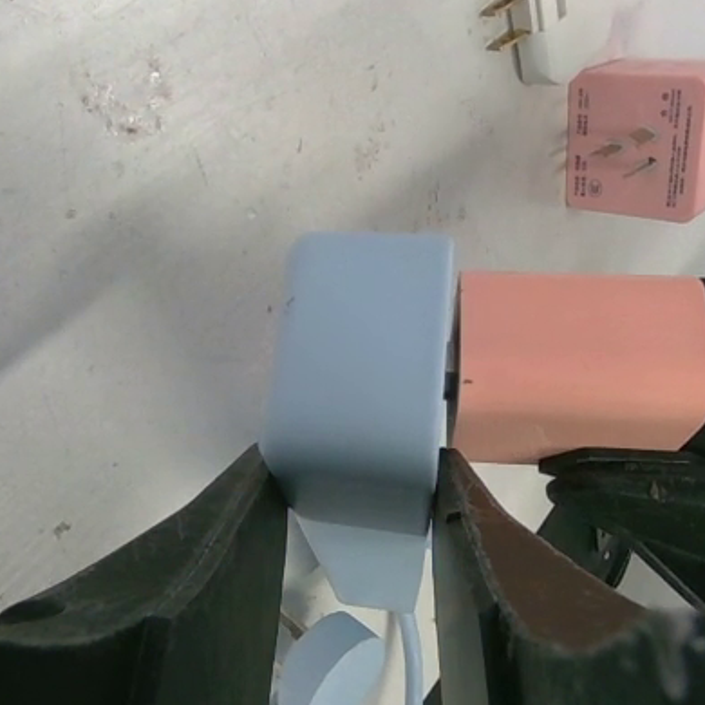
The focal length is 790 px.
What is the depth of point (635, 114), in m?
0.324
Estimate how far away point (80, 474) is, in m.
0.191
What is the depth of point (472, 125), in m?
0.289
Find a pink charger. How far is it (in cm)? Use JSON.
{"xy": [657, 109], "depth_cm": 31.8}
